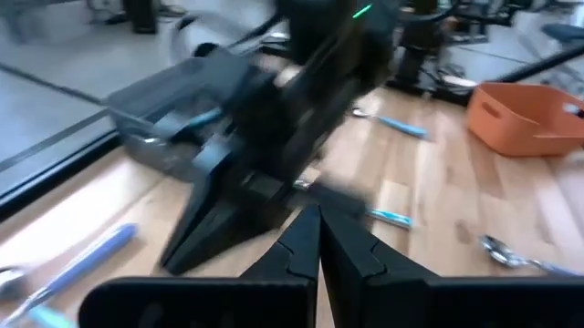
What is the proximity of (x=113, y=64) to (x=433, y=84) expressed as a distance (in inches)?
108.70

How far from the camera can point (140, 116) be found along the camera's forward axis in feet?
1.437

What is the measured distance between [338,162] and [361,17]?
10.58 inches

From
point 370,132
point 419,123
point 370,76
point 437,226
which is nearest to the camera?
point 370,76

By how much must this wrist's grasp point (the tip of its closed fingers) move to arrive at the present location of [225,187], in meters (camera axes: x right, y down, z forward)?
(-0.053, -0.006, 0.077)

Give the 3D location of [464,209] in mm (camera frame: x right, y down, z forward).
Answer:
(233, 58, 401)

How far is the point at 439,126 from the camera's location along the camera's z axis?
57.2 centimetres

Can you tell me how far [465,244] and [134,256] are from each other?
0.369 m

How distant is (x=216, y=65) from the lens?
0.169m

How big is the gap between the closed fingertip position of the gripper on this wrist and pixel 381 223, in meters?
0.277

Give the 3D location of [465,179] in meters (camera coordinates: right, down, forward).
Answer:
(0.264, 0.021, 0.452)

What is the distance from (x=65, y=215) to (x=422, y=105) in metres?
0.641

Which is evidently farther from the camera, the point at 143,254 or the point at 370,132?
the point at 370,132

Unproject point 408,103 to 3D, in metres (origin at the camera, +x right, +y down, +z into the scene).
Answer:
(0.245, -0.135, 0.630)

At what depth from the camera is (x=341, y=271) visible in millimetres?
74

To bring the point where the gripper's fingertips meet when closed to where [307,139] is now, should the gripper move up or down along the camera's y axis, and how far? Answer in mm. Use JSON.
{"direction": "up", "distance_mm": 38}

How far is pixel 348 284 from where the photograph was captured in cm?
7.0

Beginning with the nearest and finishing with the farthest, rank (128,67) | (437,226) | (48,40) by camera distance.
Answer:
(437,226), (128,67), (48,40)

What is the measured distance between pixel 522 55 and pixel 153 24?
13.635 ft

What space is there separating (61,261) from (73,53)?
10.317 ft

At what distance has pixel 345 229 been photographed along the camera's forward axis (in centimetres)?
8.2

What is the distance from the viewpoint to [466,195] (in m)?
0.423

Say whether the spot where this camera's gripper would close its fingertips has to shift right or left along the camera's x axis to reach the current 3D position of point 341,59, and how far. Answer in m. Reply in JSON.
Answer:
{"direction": "right", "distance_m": 0.023}

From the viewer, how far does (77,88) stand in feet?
7.167

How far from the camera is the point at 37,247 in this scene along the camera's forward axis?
282mm

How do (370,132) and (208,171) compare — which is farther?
(370,132)

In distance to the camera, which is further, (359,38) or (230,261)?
(230,261)
